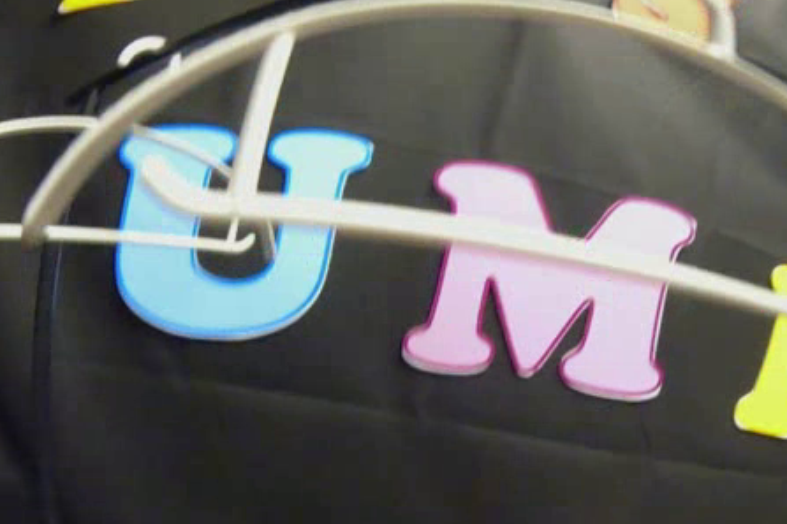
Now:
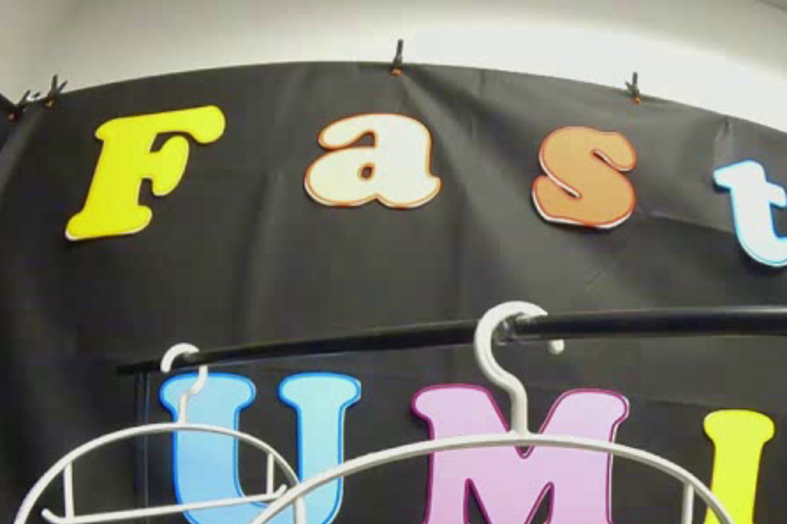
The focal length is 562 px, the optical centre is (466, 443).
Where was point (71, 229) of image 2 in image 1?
[66, 2]
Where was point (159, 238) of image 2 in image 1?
[164, 7]
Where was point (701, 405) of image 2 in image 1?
[770, 254]
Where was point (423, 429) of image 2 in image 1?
[443, 208]
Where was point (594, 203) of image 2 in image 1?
[680, 26]
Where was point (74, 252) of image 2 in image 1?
[63, 26]
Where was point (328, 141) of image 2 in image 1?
out of view
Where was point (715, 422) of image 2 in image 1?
[783, 276]
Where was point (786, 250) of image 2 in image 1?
out of view
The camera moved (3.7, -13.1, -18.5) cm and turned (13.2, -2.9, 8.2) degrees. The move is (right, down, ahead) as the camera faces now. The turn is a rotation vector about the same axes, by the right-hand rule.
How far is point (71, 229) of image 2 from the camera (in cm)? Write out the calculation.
Same point in image 1: (66, 2)
Lens distortion: too large to triangulate
Depth by eye ≈ 78.9 cm
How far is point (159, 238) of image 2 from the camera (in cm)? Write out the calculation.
Same point in image 1: (164, 7)
Lens distortion: too large to triangulate
Depth by eye ≈ 82.6 cm
